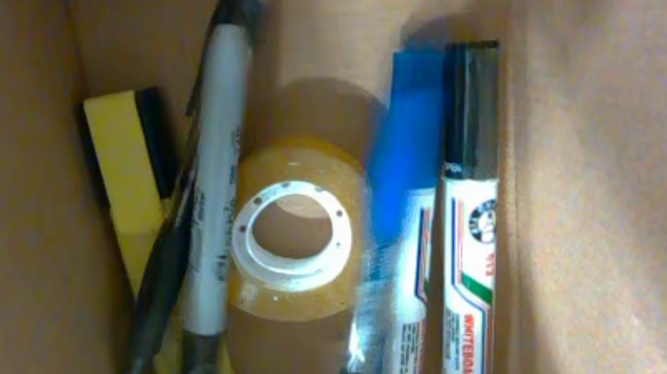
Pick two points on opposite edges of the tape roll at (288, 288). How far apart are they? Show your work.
True size ≈ 5.6 cm
Edges: (289, 319), (306, 140)
Size in the image = √((306 - 289)² + (319 - 140)²) = 180 px
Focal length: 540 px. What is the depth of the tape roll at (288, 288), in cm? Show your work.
Distance = focal length × true size / size in the image = 540 × 5.6 / 180 = 16.8 cm
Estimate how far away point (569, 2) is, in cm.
12.1
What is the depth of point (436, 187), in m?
0.163
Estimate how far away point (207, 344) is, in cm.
16.3
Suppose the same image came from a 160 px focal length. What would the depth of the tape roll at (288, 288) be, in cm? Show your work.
Distance = focal length × true size / size in the image = 160 × 5.6 / 180 = 5.0 cm
